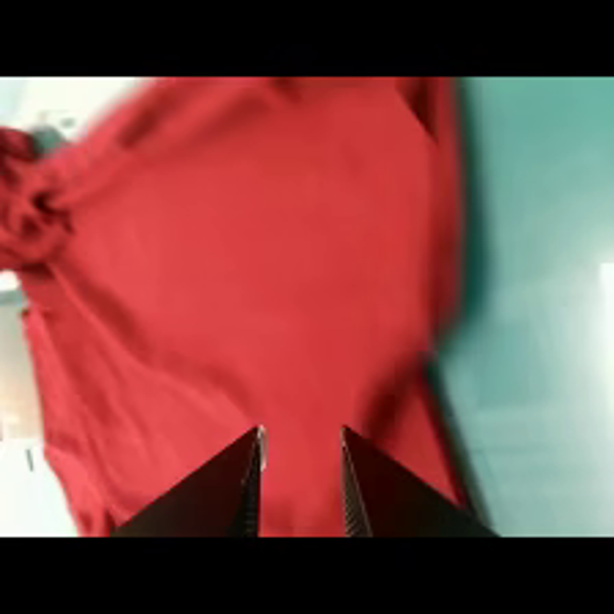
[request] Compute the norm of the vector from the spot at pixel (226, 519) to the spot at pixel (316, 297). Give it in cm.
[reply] 21.4 centimetres.
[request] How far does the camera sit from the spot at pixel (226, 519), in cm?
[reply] 12.2 centimetres.
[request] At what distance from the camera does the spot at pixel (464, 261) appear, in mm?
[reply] 264 millimetres.
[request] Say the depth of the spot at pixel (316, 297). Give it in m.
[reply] 0.326 metres.
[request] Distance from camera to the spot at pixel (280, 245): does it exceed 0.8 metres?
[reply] No.
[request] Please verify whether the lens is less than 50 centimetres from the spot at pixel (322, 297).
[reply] Yes.
